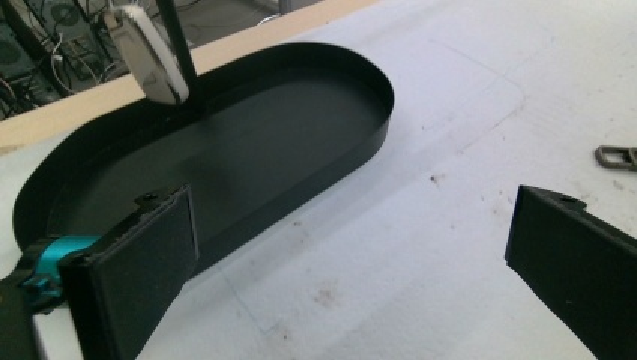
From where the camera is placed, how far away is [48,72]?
120.4 centimetres

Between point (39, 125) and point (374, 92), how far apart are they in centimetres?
34.1

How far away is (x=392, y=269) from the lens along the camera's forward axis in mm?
219

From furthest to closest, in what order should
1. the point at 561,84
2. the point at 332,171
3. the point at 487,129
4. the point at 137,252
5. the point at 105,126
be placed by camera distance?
the point at 561,84 → the point at 487,129 → the point at 105,126 → the point at 332,171 → the point at 137,252

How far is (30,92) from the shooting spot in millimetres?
1193

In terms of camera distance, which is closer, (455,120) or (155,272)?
(155,272)

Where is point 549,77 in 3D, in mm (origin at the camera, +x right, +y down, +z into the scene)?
(246, -110, 345)

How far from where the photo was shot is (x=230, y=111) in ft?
1.013

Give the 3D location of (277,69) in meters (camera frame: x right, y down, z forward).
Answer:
(-0.044, -0.116, 0.341)

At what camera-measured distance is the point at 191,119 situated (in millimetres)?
302

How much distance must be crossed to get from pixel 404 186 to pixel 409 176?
12 mm

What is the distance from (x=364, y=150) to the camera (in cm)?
25.6

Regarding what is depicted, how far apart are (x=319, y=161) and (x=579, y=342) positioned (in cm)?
20.8

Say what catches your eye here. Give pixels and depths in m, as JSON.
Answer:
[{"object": "silver clip", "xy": [619, 165], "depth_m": 0.265}]

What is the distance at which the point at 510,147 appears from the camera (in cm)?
28.5

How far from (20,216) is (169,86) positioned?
131 mm

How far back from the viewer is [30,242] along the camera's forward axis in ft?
0.693

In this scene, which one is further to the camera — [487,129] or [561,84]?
[561,84]
